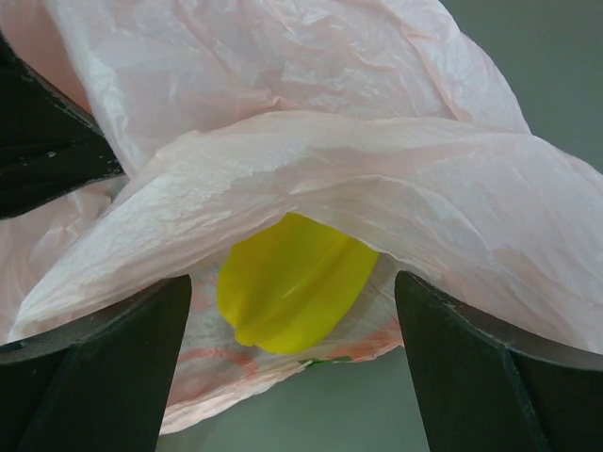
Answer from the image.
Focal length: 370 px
- Let me know the depth of the yellow fruit near column 287, row 292. Use inches. Return JSON.
- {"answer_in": 6.5}
- How far does the yellow fruit near column 287, row 292 sit from the point at column 98, row 174 (inches)? Return JSON.
- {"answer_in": 4.7}
- Could you check if the point at column 98, row 174 is closer to the camera than 3 inches? Return JSON.
- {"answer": false}
